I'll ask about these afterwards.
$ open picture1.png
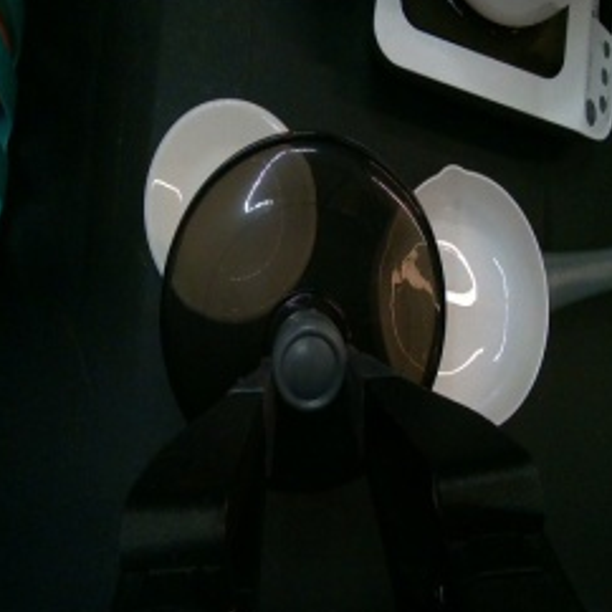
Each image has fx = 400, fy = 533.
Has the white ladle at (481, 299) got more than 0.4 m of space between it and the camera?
No
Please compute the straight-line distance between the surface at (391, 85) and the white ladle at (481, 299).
0.117 m
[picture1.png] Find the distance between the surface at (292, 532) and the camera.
0.228 m
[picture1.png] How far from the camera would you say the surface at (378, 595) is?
0.236 m
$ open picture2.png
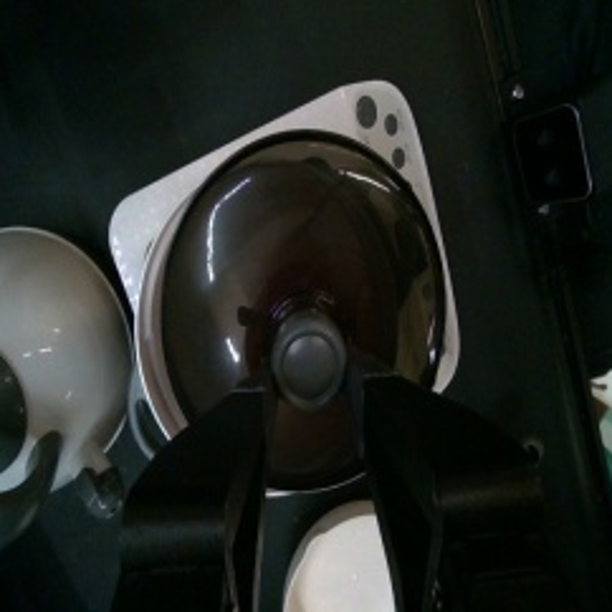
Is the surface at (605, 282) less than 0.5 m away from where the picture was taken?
Yes
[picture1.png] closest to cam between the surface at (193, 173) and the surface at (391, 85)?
The surface at (193, 173)
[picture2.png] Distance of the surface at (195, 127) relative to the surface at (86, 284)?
0.101 m
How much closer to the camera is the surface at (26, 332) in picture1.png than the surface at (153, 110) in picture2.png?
0.046 m
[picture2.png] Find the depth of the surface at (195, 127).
0.261 m
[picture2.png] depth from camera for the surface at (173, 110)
0.257 m
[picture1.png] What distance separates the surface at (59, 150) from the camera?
0.215 m
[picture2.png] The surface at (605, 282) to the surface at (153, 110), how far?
0.343 m
